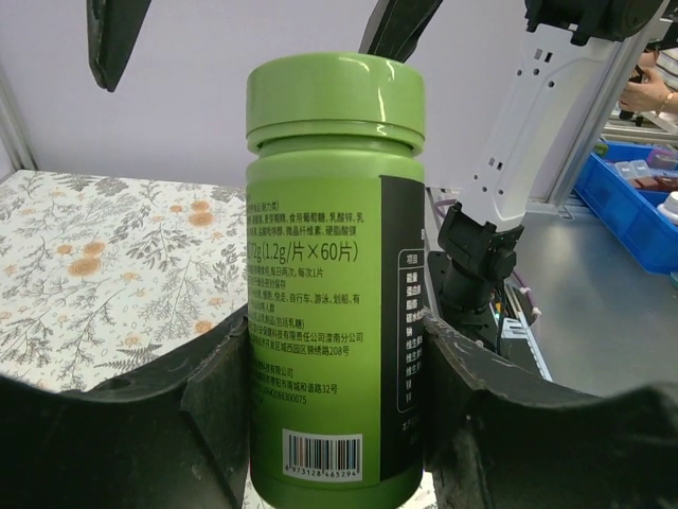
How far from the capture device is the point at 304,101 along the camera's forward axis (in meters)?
0.094

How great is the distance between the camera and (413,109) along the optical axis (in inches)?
4.04

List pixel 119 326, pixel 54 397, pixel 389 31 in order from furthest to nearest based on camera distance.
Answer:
pixel 119 326 → pixel 389 31 → pixel 54 397

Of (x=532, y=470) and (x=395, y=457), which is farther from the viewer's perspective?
(x=395, y=457)

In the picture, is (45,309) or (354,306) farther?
(45,309)

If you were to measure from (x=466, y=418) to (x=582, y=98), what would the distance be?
79.1 centimetres

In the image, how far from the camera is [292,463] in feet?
0.321

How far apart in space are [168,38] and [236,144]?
196 mm

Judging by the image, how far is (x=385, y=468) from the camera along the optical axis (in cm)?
9.9

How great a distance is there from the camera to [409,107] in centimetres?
10.1

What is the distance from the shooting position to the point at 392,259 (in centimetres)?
9.9

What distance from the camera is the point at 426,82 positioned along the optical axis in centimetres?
70.0

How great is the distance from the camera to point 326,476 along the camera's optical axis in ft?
0.313

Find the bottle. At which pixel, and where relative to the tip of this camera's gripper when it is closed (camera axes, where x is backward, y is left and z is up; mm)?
(336, 266), offset (55, -1, 17)

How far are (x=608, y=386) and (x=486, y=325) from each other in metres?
0.153

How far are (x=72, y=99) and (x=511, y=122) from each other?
72.4 centimetres

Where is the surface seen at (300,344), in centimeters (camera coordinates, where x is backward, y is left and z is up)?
(-9.6, 0.9, -2.0)

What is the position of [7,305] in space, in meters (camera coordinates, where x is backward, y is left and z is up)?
(-0.502, 0.409, -0.058)
